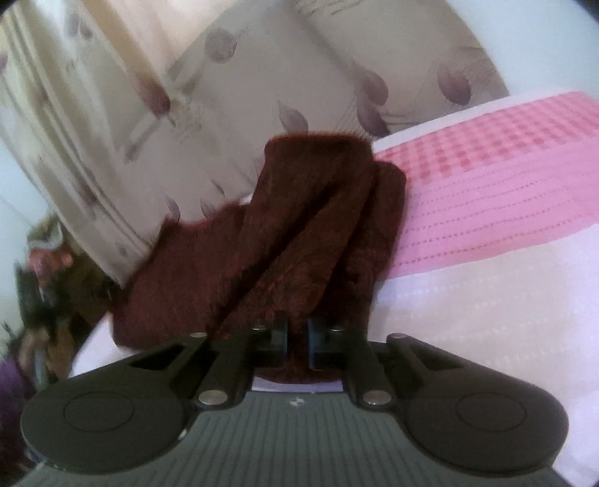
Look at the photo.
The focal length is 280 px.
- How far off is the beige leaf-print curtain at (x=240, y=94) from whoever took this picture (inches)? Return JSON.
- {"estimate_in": 19.9}
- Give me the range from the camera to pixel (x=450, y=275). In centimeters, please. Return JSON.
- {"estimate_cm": 17.2}
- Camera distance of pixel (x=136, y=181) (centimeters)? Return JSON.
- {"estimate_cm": 77.5}
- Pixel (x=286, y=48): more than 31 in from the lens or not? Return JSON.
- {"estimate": false}
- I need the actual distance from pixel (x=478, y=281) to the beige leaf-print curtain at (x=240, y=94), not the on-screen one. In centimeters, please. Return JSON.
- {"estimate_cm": 54.3}
